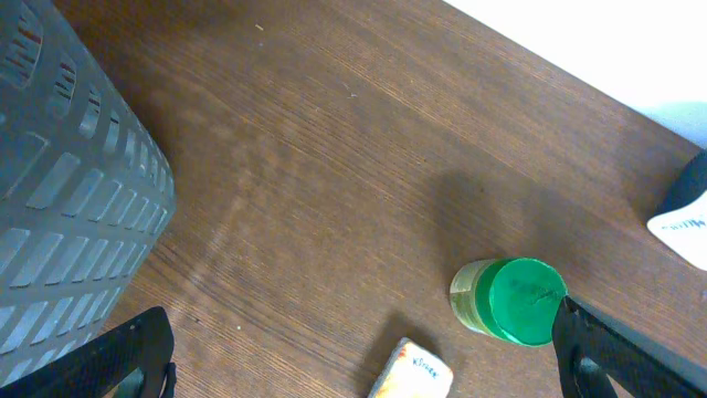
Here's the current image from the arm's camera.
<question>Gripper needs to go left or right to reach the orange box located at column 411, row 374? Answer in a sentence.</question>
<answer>To reach the orange box, the hand has to go right.</answer>
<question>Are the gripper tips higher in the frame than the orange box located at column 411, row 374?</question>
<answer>Yes.</answer>
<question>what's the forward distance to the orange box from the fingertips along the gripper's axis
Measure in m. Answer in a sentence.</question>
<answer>The approach-axis offset between the TCP and the orange box is 0.137 meters.</answer>
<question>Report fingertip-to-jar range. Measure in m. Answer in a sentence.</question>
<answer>The gap between the jaw tips and the jar is about 0.217 meters.</answer>
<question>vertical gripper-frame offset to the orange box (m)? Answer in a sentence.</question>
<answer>The gripper's vertical error to the orange box, expressed in its own frame, is 0.196 meters down.</answer>
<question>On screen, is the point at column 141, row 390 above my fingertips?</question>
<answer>No.</answer>
